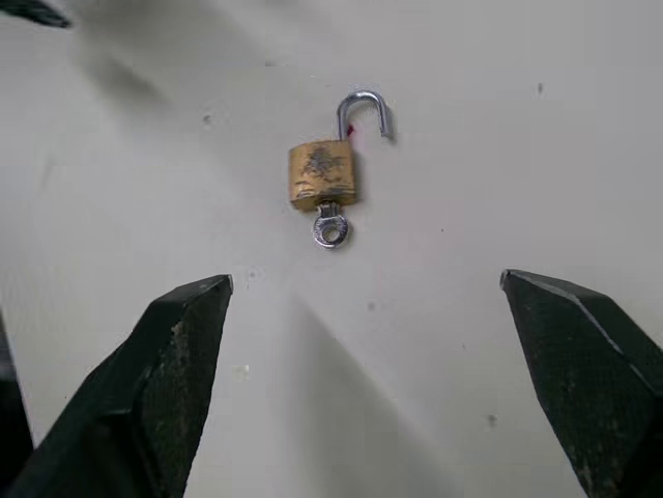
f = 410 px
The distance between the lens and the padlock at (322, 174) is 142 millimeters.
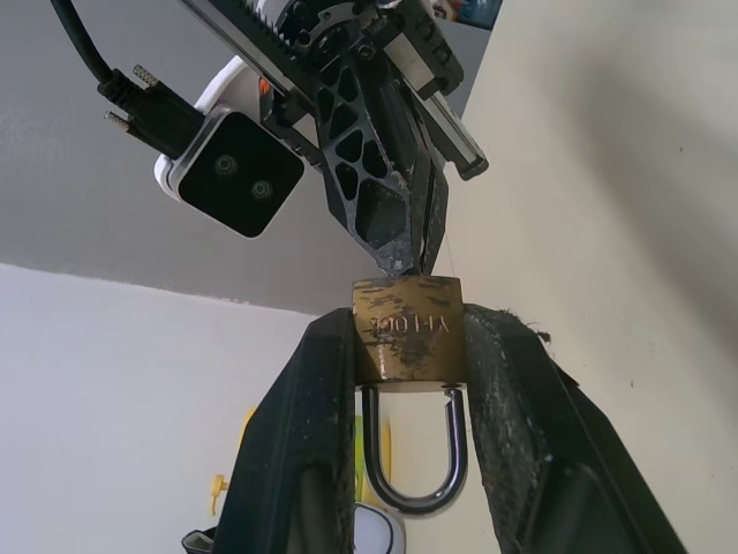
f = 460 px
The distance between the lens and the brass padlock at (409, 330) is 92 millimeters.
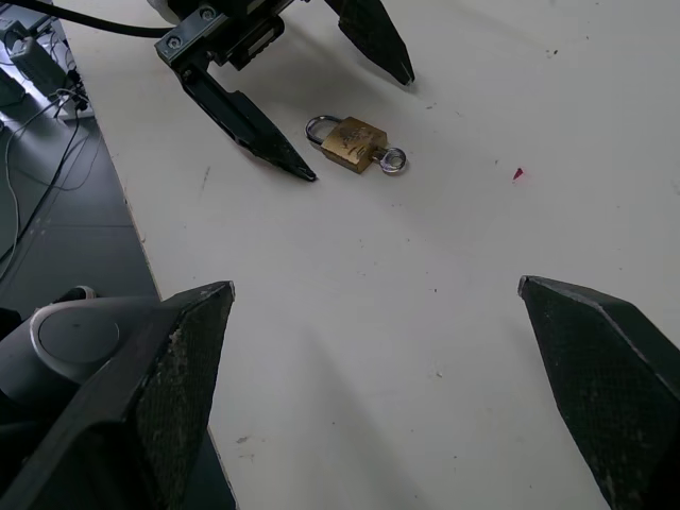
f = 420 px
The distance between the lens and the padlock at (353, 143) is 196 millimeters.
